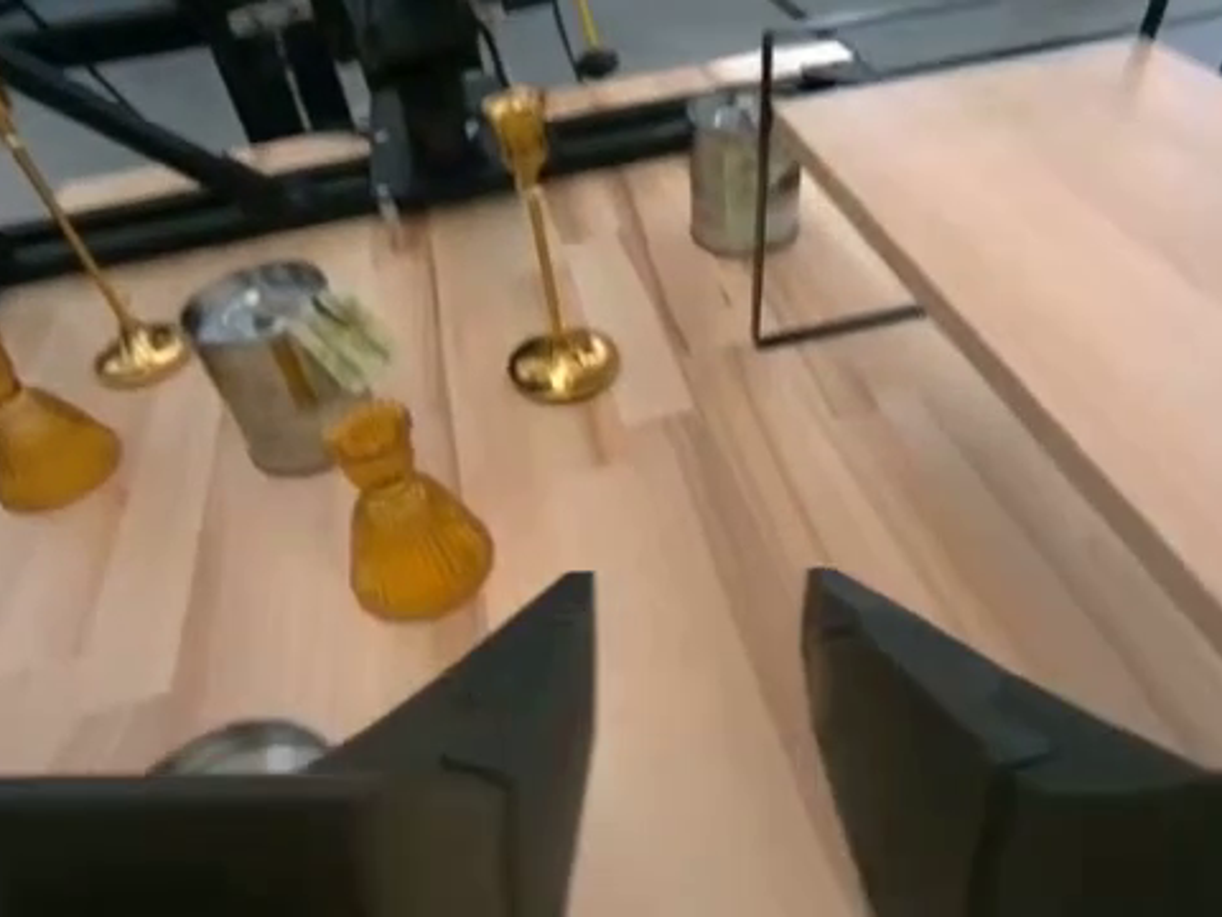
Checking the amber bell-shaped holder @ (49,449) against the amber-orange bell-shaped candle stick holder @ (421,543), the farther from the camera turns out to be the amber bell-shaped holder.
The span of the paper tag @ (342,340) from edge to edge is 4.7 cm.
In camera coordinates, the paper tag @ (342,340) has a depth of 41.4 cm.
